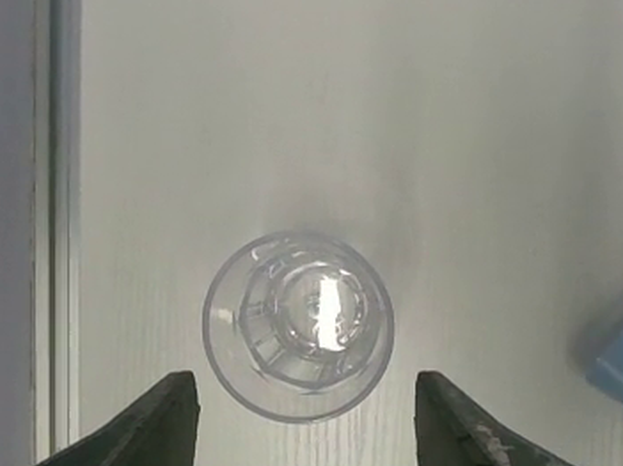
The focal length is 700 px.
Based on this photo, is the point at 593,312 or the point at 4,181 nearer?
the point at 593,312

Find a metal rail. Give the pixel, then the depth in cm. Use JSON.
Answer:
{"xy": [57, 135], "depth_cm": 41.9}

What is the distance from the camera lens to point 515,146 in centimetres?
36.8

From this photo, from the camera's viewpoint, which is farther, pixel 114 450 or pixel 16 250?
pixel 16 250

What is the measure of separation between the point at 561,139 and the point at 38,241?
0.313m

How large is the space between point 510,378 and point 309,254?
0.419 ft

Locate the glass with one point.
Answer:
(299, 326)

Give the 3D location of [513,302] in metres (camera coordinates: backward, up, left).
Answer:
(-0.368, -0.037, -0.108)

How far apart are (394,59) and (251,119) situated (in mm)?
84

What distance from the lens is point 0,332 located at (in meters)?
0.417

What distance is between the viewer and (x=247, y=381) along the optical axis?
385 mm

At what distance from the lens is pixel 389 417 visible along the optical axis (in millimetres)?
376

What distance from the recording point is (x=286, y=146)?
1.264 ft

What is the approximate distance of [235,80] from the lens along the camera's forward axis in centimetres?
38.9

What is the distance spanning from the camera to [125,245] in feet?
1.305

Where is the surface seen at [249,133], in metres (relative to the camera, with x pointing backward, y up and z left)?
(-0.388, 0.054, 0.034)

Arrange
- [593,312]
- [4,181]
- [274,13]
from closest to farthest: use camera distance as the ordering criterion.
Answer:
[593,312] < [274,13] < [4,181]

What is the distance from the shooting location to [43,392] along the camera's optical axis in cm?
43.3

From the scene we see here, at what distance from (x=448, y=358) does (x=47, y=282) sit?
0.248 m
